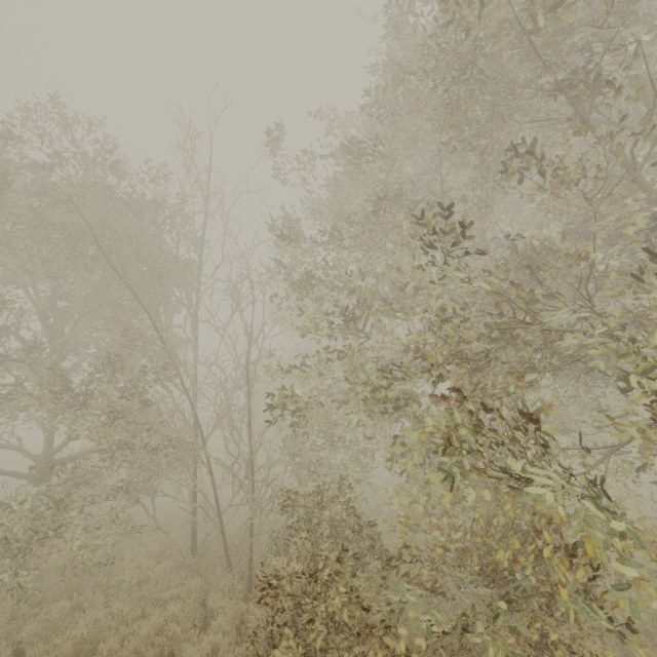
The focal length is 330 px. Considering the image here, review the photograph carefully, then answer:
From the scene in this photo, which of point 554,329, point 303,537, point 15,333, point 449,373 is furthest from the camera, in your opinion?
point 15,333

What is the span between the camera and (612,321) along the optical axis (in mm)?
4145

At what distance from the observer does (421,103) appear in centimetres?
771

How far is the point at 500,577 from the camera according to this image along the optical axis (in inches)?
213

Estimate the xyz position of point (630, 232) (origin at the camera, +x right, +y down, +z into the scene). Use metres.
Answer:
(3.13, -0.99, 3.40)

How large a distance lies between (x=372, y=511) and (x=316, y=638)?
7.72m

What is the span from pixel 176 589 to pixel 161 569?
1.16 metres

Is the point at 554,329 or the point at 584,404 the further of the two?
the point at 584,404

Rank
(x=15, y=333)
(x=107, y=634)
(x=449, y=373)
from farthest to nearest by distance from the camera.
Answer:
(x=15, y=333) > (x=107, y=634) > (x=449, y=373)

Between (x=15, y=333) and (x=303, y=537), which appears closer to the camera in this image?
(x=303, y=537)

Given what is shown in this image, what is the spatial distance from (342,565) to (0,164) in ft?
37.4

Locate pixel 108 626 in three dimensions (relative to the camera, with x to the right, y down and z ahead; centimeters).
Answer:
(-430, 583, 642)

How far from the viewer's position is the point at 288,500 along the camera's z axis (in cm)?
726

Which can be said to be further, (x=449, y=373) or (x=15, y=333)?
(x=15, y=333)

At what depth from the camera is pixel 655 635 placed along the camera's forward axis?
19.7 feet

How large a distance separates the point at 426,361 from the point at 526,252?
2.88m

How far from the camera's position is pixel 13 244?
28.2ft

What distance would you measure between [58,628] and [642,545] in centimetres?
992

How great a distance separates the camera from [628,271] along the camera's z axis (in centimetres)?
617

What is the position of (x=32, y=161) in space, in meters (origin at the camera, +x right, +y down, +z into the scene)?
(-7.52, -4.23, 8.34)

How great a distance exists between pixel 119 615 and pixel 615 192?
45.9 ft

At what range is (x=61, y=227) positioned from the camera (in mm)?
9117

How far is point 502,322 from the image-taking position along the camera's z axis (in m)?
5.37
